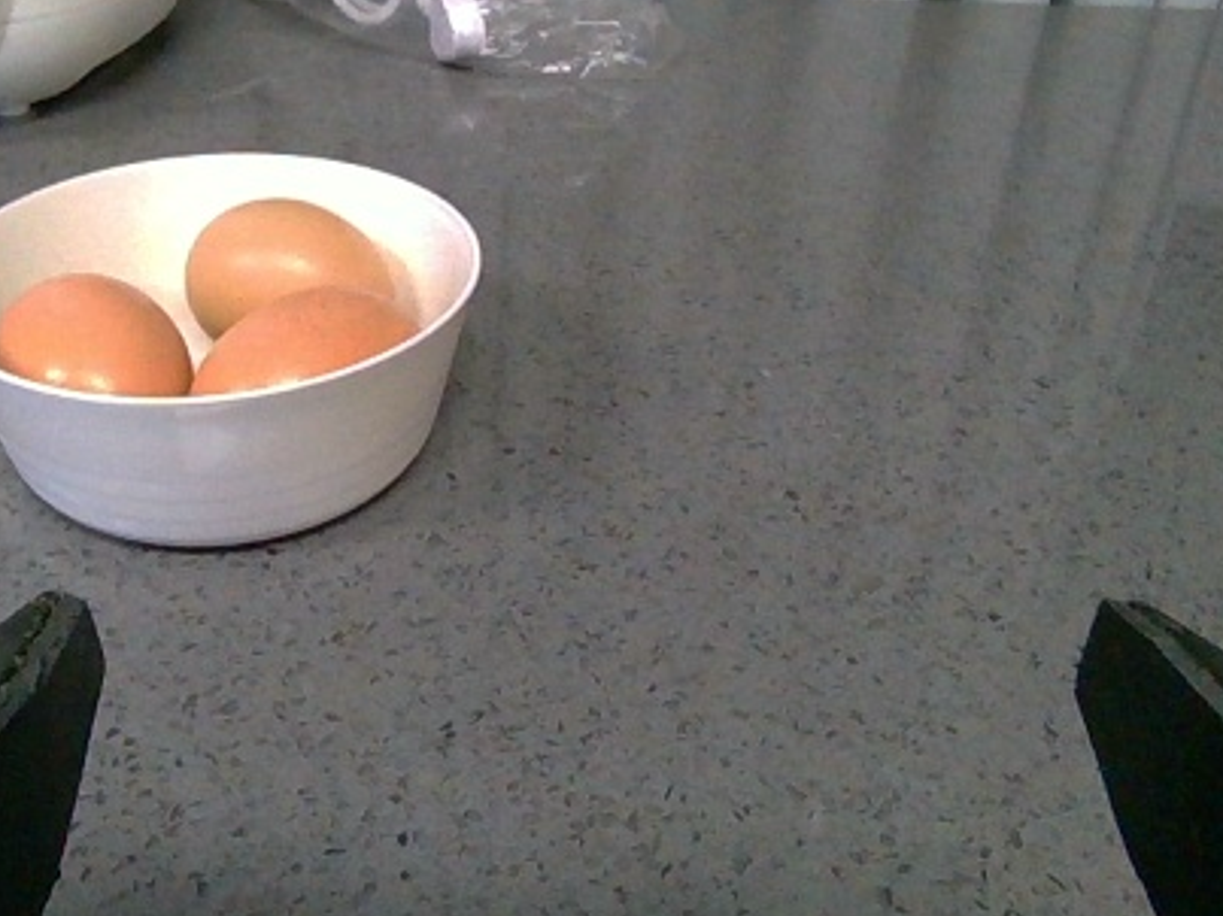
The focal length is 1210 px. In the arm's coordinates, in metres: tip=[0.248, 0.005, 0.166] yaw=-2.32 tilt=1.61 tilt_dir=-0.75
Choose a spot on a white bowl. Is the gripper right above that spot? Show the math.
White bowl: at (256, 465)
Going straight down, the gripper lands: below the picture
Error right in the picture ≈ -0.051 m
Error up in the picture ≈ 0.118 m
Picture right, in the arm's axes = (cos(yaw), sin(yaw)) = (cos(-2.32), sin(-2.32)) = (-0.681, -0.732)
Picture up, in the arm's axes = (-sin(yaw), cos(yaw)) = (0.732, -0.681)
Move = error right × picture right + error up × picture up = -0.051 × (-0.681, -0.732) + 0.118 × (0.732, -0.681) = (0.121, -0.043) m
Target = tip + move = (0.248, 0.005) + (0.121, -0.043) = (0.369, -0.038) m
Distance to move = √(0.121² + (-0.043)²) = 0.128 m
Lined up (within 0.02 m)? 0.128 ≥ 0.02, so no
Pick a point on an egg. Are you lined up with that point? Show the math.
Egg: at (86, 332)
Going straight down, the gripper lands: below the picture
Error right in the picture ≈ -0.089 m
Error up in the picture ≈ 0.144 m
Picture right, in the arm's axes = (cos(yaw), sin(yaw)) = (cos(-2.32), sin(-2.32)) = (-0.681, -0.732)
Picture up, in the arm's axes = (-sin(yaw), cos(yaw)) = (0.732, -0.681)
Move = error right × picture right + error up × picture up = -0.089 × (-0.681, -0.732) + 0.144 × (0.732, -0.681) = (0.166, -0.033) m
Target = tip + move = (0.248, 0.005) + (0.166, -0.033) = (0.414, -0.028) m
Distance to move = √(0.166² + (-0.033)²) = 0.169 m
Lined up (within 0.02 m)? 0.169 ≥ 0.02, so no
